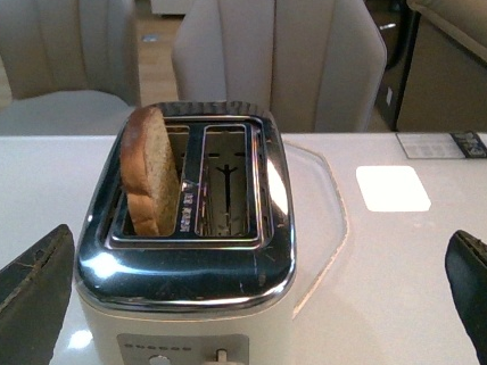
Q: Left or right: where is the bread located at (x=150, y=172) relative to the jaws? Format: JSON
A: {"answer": "left"}
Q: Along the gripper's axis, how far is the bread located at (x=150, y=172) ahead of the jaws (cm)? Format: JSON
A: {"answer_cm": 20.0}
